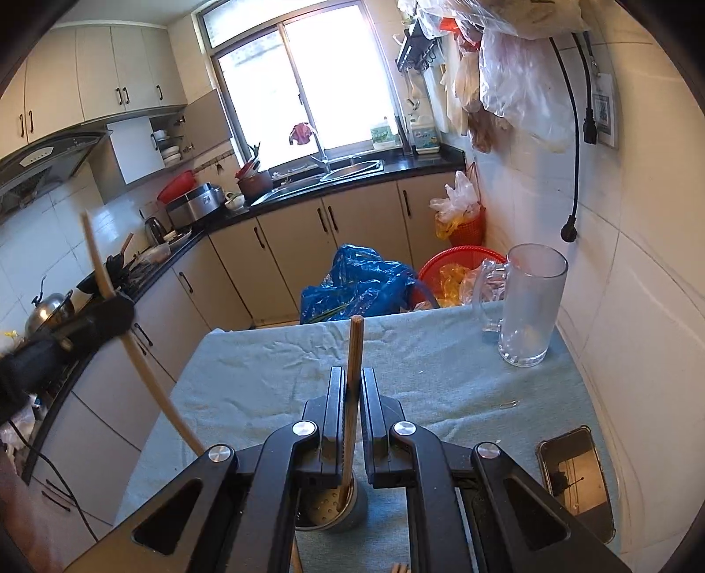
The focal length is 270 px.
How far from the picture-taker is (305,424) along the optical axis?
8.2 centimetres

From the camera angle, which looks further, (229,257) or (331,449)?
(229,257)

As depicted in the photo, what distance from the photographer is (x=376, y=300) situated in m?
0.630

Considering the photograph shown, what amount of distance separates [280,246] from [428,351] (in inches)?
47.40

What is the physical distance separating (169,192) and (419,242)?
169.0 centimetres

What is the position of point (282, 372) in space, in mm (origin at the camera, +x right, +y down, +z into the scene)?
(-108, 112, 431)

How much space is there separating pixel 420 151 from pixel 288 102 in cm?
96.4

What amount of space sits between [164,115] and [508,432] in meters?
2.315

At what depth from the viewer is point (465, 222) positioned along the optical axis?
966 mm

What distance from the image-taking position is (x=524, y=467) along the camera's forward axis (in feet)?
0.693

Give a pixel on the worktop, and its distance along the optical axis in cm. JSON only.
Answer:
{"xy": [265, 379], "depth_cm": 42.8}

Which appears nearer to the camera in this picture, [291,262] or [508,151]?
[508,151]

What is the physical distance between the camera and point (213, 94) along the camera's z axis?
1.300 meters

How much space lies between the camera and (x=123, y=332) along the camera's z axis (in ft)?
0.294

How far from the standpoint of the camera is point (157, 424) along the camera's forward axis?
38.3 cm

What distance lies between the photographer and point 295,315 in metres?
1.728

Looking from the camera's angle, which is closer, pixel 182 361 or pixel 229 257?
pixel 182 361

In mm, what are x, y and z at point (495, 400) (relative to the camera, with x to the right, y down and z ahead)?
(188, 122, 291)
